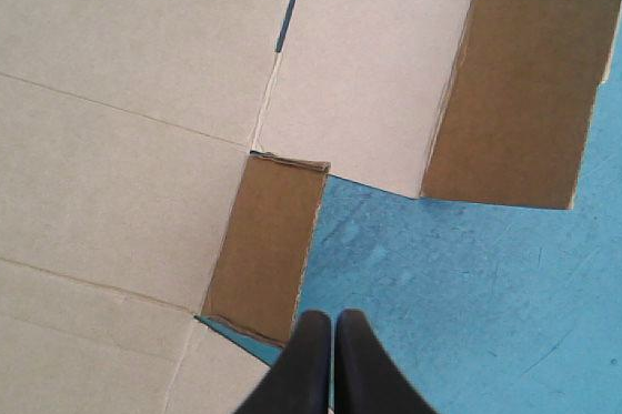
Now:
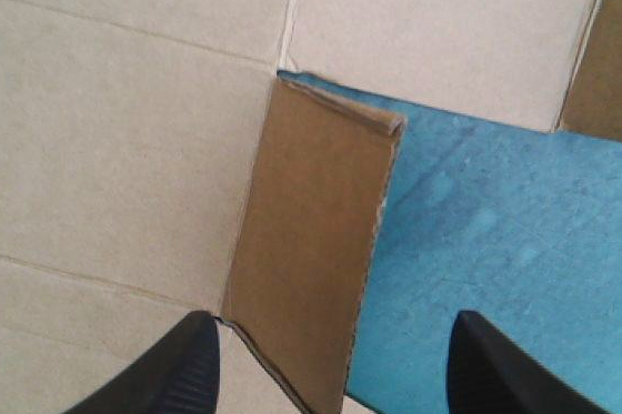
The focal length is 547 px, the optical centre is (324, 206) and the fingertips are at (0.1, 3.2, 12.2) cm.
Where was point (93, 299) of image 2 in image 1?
[108, 303]
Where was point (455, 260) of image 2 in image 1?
[361, 280]
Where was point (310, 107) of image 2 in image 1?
[274, 166]
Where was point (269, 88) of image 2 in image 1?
[244, 161]
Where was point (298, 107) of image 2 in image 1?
[266, 168]
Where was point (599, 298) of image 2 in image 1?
[450, 307]
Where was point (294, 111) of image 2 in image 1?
[263, 171]
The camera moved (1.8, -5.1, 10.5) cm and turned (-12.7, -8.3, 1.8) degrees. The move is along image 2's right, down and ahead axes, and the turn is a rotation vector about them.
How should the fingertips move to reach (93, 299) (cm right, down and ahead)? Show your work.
Match in image 1: (108, 303)
Lens distortion: small
Corrected for the turn = (108, 303) rotated by (12.7, 8.3, -1.8) degrees = (199, 184)
Shift in y = 184 - 299 = -115 px
Pixels from centre = 184 - 206 = -22 px
Depth = (focal length · move down - pixels from centre · move ahead) / shift = (547 · (-5.1) - (-22) · 10.5) / (-115) = (-2789.7 - (-231)) / (-115) = -2558.7 / (-115) = 22.2 cm
Right of the camera = (x - centre x) · depth / focal length = (93 - 324) · 22.2 / 547 = -9.4 cm
Down from the camera = (y - centre y) · depth / focal length = (299 - 206) · 22.2 / 547 = 3.8 cm
Offset = (right, down, depth) - fingertips = (-9.4, 3.8, 22.2) - (0.1, 3.2, 12.2) = (-9.5, 0.6, 10.0) cm
Is that point where the fingertips would close? no
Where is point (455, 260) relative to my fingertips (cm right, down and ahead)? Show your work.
Match in image 1: (361, 280)
Lens distortion: small
Corrected for the turn = (361, 280) rotated by (12.7, 8.3, -1.8) degrees = (442, 156)
Shift in y = 156 - 260 = -104 px
Pixels from centre = 156 - 206 = -50 px
Depth = (focal length · move down - pixels from centre · move ahead) / shift = (547 · (-5.1) - (-50) · 10.5) / (-104) = (-2789.7 - (-525)) / (-104) = -2264.7 / (-104) = 21.8 cm
Right of the camera = (x - centre x) · depth / focal length = (455 - 324) · 21.8 / 547 = 5.2 cm
Down from the camera = (y - centre y) · depth / focal length = (260 - 206) · 21.8 / 547 = 2.2 cm
Offset = (right, down, depth) - fingertips = (5.2, 2.2, 21.8) - (0.1, 3.2, 12.2) = (5.1, -1.0, 9.6) cm
Is that point where the fingertips would close? no
